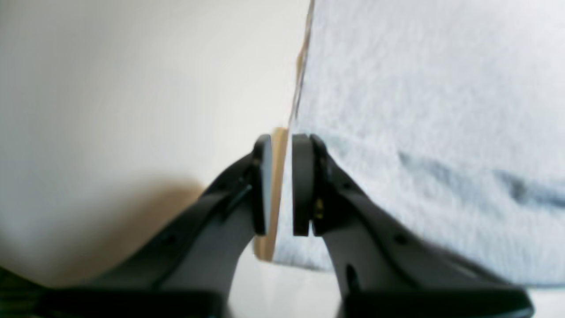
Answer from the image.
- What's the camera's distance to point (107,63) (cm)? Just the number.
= 23.9
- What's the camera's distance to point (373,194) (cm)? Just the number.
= 18.5
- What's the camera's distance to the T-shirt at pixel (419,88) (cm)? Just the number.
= 20.9
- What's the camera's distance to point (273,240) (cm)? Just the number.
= 17.9
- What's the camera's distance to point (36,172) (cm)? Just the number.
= 20.8
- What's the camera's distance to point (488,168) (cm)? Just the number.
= 18.7
